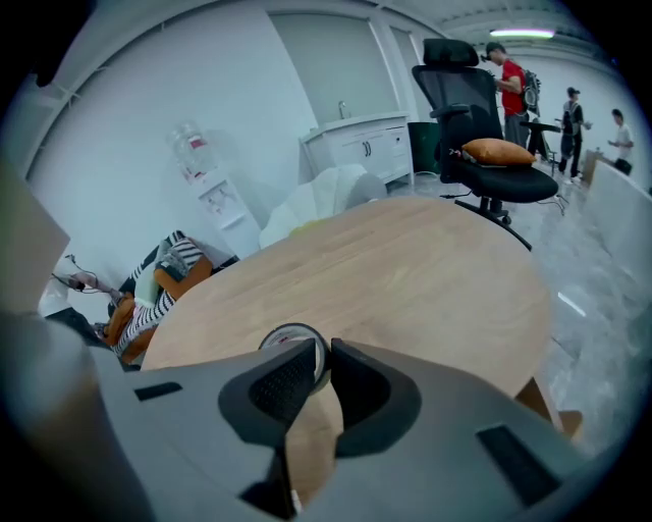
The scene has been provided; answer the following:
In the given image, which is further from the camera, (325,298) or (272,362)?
(325,298)

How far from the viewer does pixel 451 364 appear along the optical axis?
0.113 m

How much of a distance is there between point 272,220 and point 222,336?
984mm

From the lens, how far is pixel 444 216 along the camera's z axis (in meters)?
0.272

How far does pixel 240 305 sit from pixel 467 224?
0.482m

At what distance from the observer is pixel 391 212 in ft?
1.137

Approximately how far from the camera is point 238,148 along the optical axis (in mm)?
1024

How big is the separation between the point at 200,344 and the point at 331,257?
1.073 feet

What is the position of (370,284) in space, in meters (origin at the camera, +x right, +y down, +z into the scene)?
(0.066, 0.029, 0.222)

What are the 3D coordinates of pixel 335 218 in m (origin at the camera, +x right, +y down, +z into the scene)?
(0.028, -0.131, 0.417)

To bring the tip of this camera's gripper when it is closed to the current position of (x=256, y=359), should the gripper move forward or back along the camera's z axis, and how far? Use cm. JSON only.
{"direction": "back", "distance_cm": 3.4}

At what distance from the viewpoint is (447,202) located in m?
0.304

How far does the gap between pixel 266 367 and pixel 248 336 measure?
20.1cm

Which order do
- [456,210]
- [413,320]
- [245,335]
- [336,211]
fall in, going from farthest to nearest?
[336,211], [456,210], [245,335], [413,320]

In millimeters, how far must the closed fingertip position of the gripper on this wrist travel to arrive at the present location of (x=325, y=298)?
127

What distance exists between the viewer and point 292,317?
227 millimetres

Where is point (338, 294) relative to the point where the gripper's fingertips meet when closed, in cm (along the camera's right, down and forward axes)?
(2.7, -1.0, 12.5)

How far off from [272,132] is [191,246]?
1218 mm

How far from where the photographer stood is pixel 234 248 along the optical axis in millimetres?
1140

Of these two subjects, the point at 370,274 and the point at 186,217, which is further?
the point at 186,217

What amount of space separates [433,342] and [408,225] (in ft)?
0.762

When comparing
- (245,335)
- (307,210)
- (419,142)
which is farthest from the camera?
(419,142)

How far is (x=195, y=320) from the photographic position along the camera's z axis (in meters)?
0.305

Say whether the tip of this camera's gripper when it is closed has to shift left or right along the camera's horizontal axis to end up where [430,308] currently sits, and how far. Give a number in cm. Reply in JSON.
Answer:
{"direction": "right", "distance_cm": 13.6}

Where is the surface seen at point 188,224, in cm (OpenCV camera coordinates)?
(-125.2, -37.6, 111.2)

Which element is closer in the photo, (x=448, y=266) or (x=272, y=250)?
(x=448, y=266)

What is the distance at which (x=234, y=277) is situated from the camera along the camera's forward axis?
0.376 m
